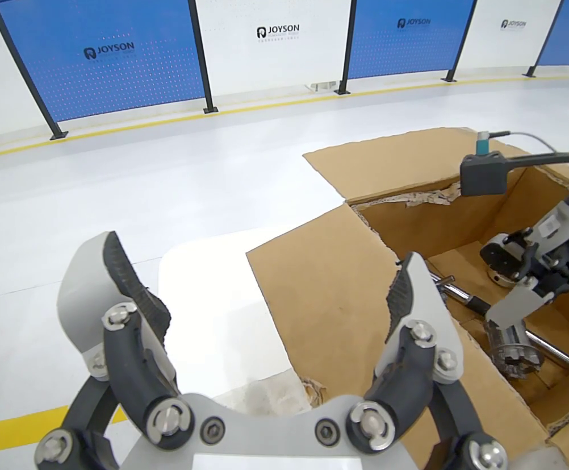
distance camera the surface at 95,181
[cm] 176.7 cm
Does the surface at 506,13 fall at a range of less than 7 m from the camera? Yes
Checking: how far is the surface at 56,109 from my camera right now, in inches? 86.0 in
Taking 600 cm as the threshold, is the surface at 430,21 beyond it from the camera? No
